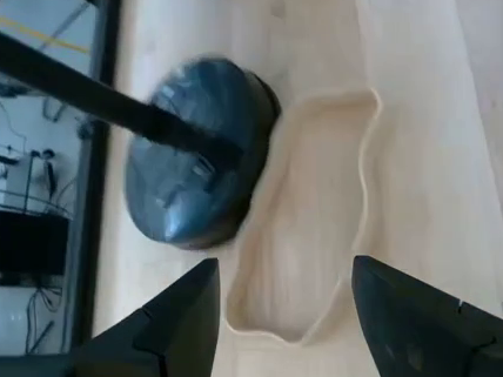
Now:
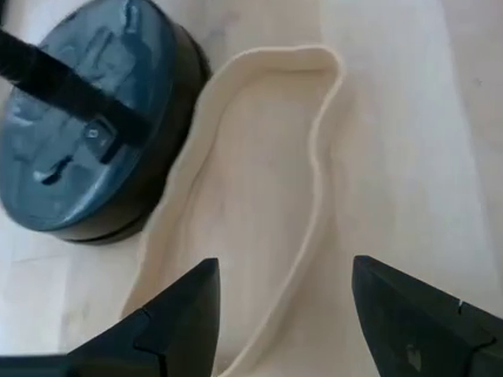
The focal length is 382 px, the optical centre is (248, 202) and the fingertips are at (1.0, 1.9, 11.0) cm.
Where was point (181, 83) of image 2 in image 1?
[259, 124]
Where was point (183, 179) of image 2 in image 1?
[264, 197]
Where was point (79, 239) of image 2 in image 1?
[190, 246]
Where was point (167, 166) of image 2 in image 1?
[251, 188]
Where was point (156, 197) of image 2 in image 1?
[244, 213]
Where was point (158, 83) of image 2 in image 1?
[241, 126]
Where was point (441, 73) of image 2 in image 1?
[463, 99]
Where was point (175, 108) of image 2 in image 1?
[256, 144]
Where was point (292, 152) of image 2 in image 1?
[346, 171]
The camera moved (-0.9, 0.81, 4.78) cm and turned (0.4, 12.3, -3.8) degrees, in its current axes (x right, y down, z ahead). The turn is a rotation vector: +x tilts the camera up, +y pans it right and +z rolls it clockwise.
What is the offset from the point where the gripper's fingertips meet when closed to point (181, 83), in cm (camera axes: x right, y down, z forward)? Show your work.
In image 1: (259, 124)
Lens distortion: small
Corrected for the turn = (259, 124) rotated by (-0.4, -12.3, 3.8) degrees = (181, 124)
Disparity in y = 124 - 83 = 41 px
Pixels from centre = 124 - 202 = -78 px
Depth = (focal length * move down - pixels from centre * move ahead) / disparity = (382 * 0.81 - (-78) * 4.78) / 41 = (309.42 - (-372.84)) / 41 = 682.26 / 41 = 16.6 cm
Right of the camera = (x - centre x) * depth / focal length = (181 - 248) * 16.6 / 382 = -2.9 cm
Down from the camera = (y - centre y) * depth / focal length = (83 - 202) * 16.6 / 382 = -5.2 cm
Offset = (right, down, depth) - fingertips = (-2.9, -5.2, 16.6) - (1.0, 1.9, 11.0) = (-3.9, -7.1, 5.6) cm
If I closed now, would that point be between the fingertips? no
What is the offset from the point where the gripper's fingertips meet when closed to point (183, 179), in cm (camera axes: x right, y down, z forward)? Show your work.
In image 1: (264, 197)
Lens distortion: small
Corrected for the turn = (264, 197) rotated by (-0.4, -12.3, 3.8) degrees = (182, 198)
Disparity in y = 198 - 179 = 19 px
Pixels from centre = 198 - 202 = -4 px
Depth = (focal length * move down - pixels from centre * move ahead) / disparity = (382 * 0.81 - (-4) * 4.78) / 19 = (309.42 - (-19.12)) / 19 = 328.54 / 19 = 17.3 cm
Right of the camera = (x - centre x) * depth / focal length = (183 - 248) * 17.3 / 382 = -2.9 cm
Down from the camera = (y - centre y) * depth / focal length = (179 - 202) * 17.3 / 382 = -1.0 cm
Offset = (right, down, depth) - fingertips = (-2.9, -1.0, 17.3) - (1.0, 1.9, 11.0) = (-3.9, -2.9, 6.3) cm
If I closed now, would that point be between the fingertips? no
